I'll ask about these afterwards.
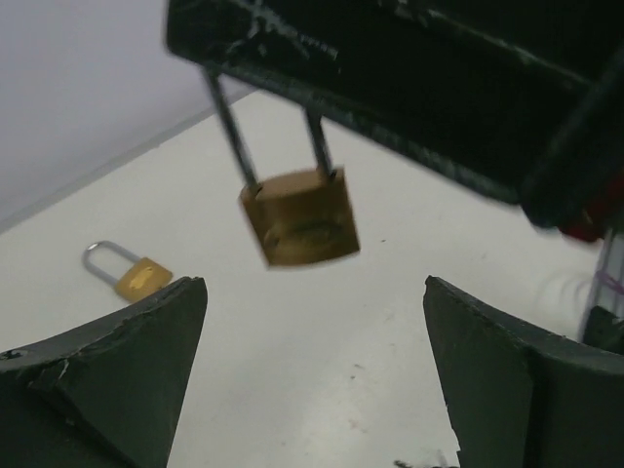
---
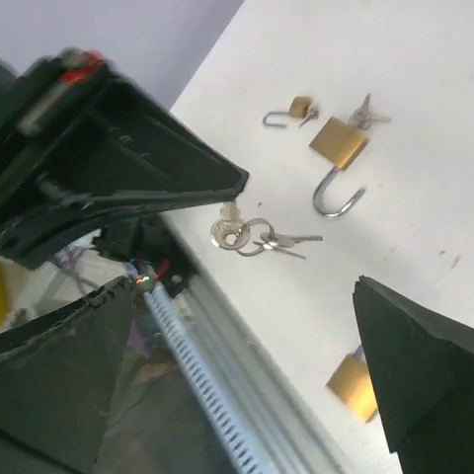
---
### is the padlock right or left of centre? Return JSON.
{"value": "right"}

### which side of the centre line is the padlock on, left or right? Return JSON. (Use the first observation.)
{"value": "left"}

